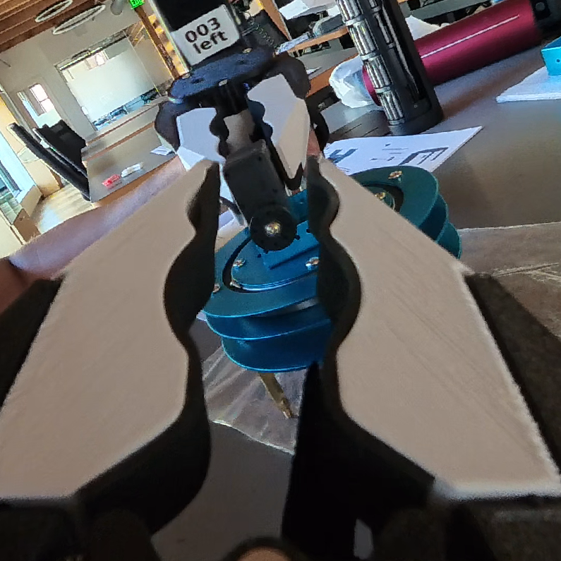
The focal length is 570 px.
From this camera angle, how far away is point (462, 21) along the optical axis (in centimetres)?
62.7

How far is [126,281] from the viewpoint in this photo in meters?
0.093

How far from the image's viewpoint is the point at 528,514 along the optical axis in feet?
0.213

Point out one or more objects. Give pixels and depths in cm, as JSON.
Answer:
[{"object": "servo", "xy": [256, 195], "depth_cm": 22.3}, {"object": "black cylinder", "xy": [384, 48], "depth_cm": 52.3}]

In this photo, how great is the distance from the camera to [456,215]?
37.4 centimetres

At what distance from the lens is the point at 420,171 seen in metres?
0.255

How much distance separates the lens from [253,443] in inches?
11.02

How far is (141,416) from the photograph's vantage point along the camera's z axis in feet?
0.240
